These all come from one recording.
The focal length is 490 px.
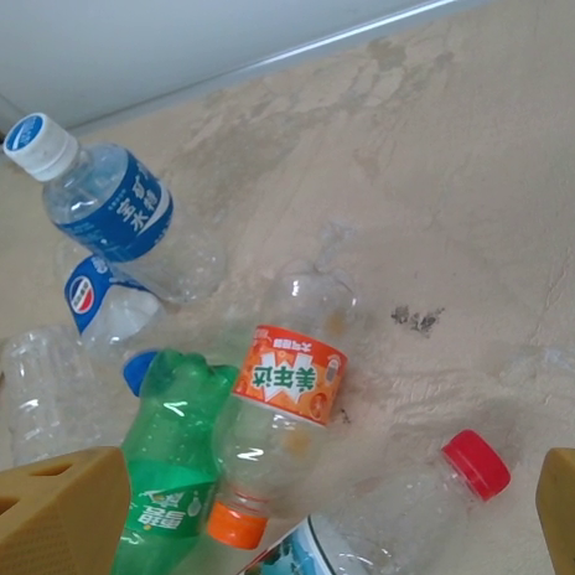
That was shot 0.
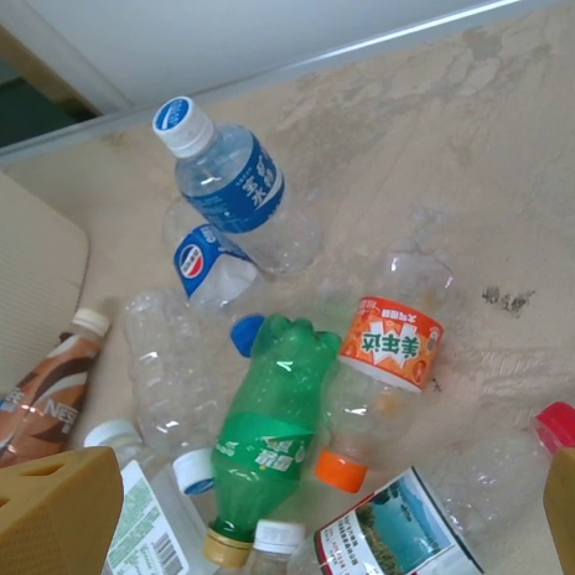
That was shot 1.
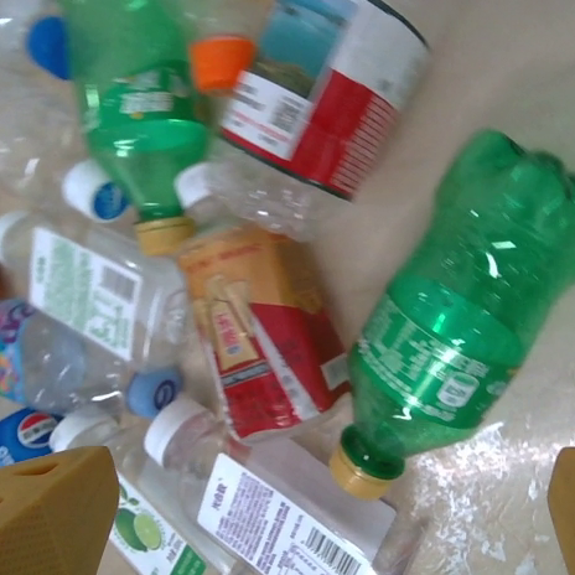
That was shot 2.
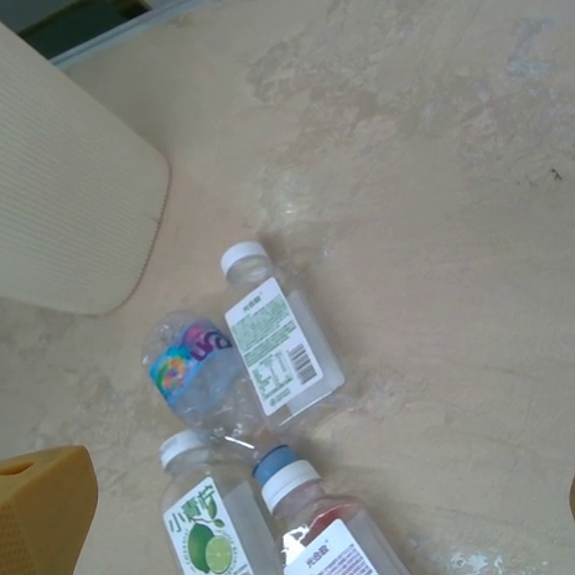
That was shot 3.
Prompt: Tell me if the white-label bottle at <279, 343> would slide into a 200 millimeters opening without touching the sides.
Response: Yes.

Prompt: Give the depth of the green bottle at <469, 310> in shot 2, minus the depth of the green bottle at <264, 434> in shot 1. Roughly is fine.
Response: -136 millimeters.

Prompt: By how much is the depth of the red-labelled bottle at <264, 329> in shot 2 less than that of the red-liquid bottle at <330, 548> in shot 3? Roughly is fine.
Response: 82 millimeters.

